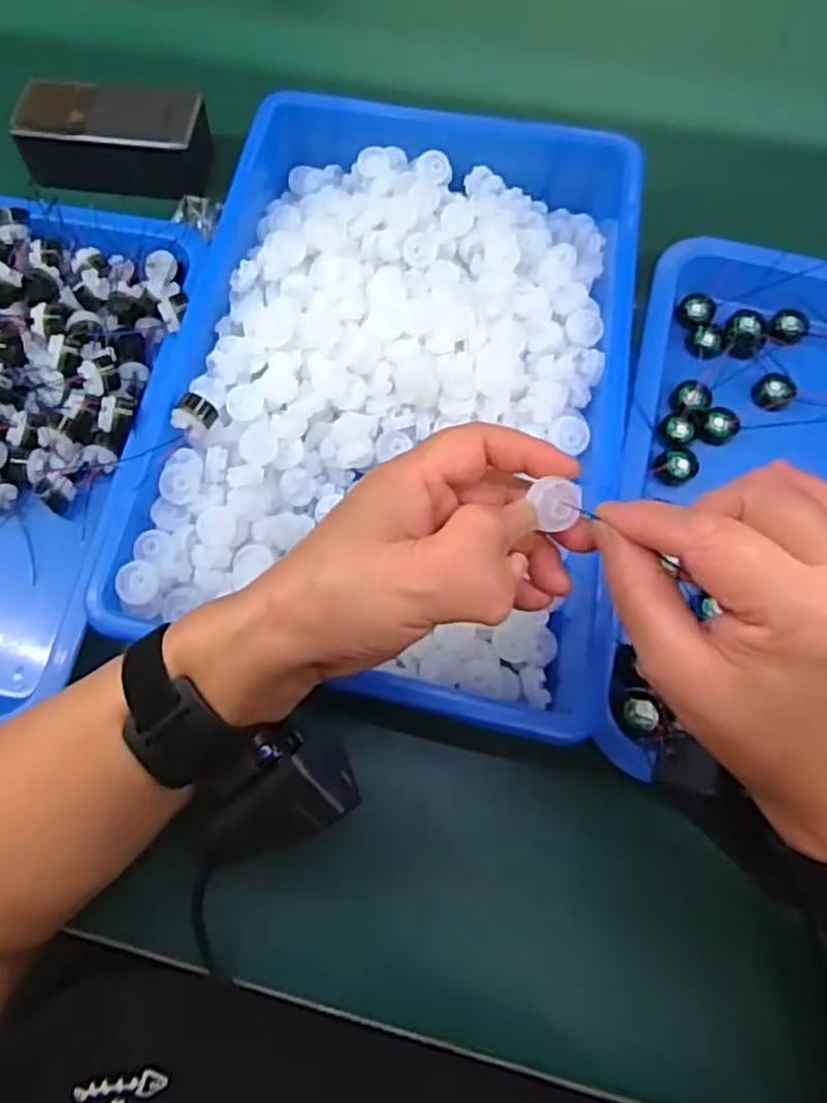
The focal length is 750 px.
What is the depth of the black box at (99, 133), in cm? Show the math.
Opposite edges: (10, 132), (213, 147)
Physical size ≈ 14.2 cm
Size in the image = √((213 - 10)² + (147 - 132)²) = 204 px
Depth = focal length · physical size / size in the image = 750 · 14.2 / 204 = 52.2 cm
